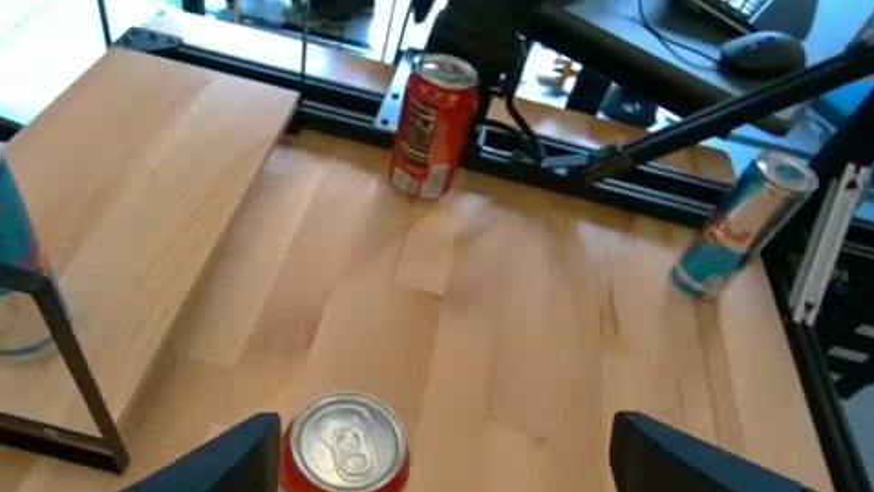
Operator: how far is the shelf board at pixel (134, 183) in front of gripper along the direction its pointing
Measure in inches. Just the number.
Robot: 15.2
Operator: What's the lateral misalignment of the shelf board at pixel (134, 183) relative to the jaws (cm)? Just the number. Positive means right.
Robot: -21.2
